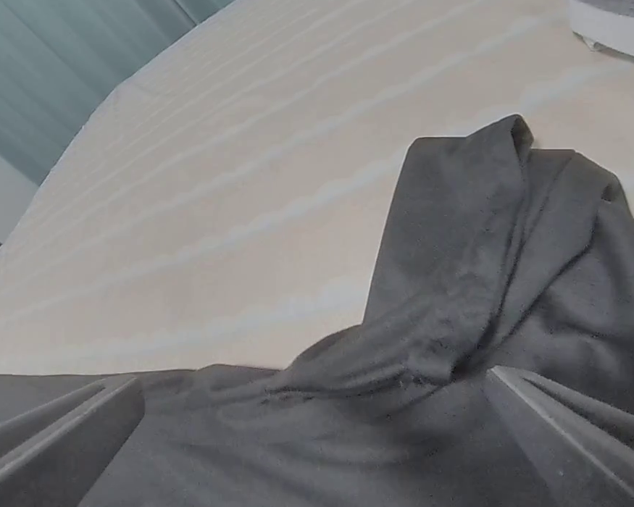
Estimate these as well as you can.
Prompt: farther from camera: point 238,118 or point 358,257?
A) point 238,118
B) point 358,257
Response: A)

Prompt: need distance point 624,83 to point 6,48
A) 221.8 cm
B) 132.3 cm
C) 371.9 cm
D) 78.9 cm
Response: A)

Prompt: Identify whichever of point 188,256 and point 6,48 lies farther from the camera.
A) point 188,256
B) point 6,48
Response: B)

Prompt: Is point 372,429 nearer the camera than point 242,320 is?
A) No
B) Yes
Response: B)

Prompt: how far away is point 624,83 from the camera in this shot
A) 33.4 cm
B) 15.9 cm
Response: B)

Prompt: Quick check: how far is point 238,118 from point 188,256?
A) 18.0 cm
B) 31.6 cm
Response: A)

Prompt: Give an estimate of the distance between point 372,429 and point 358,257.
A) 6.3 cm
B) 9.1 cm
C) 13.2 cm
D) 4.4 cm
Response: B)

